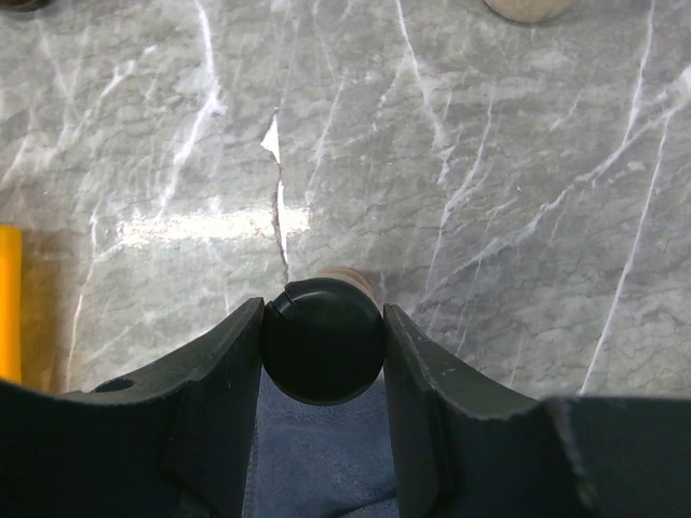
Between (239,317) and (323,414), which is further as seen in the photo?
(323,414)

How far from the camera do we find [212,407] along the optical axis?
0.286ft

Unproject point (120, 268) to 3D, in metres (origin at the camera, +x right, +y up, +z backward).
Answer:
(-0.128, -0.004, -0.241)

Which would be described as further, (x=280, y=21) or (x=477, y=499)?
(x=280, y=21)

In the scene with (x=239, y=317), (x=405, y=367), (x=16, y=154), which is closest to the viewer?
(x=405, y=367)

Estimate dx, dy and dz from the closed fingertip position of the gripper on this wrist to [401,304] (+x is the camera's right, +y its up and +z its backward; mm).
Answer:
(38, -7, -89)

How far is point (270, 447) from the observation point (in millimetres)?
234

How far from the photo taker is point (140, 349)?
24.3 centimetres

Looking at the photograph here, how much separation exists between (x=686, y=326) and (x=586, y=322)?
0.06 m

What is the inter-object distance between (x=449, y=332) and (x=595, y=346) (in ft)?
0.27

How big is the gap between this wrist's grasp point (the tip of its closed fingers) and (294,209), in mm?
102

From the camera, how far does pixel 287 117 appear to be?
0.23 meters

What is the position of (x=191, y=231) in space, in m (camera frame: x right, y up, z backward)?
(-0.086, 0.017, -0.239)

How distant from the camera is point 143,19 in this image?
234 millimetres

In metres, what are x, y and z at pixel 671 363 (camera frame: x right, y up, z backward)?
(0.185, -0.058, -0.237)

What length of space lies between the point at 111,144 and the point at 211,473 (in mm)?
214

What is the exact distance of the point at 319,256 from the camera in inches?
9.38

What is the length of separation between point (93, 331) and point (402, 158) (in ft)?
0.67

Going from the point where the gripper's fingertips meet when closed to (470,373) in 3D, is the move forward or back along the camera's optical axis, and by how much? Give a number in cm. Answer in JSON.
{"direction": "back", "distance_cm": 6.2}

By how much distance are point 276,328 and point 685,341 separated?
0.784 ft

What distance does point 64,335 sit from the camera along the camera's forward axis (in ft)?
0.80

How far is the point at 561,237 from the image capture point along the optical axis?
0.771ft

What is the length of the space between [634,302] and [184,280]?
255mm

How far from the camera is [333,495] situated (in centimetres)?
23.3

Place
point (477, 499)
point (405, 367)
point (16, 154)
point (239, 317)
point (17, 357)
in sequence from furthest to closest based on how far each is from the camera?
point (16, 154) > point (17, 357) > point (239, 317) > point (405, 367) > point (477, 499)

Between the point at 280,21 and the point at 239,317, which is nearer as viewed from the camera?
the point at 239,317

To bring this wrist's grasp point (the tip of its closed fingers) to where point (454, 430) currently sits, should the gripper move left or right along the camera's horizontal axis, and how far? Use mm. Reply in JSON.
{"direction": "right", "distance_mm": 20}
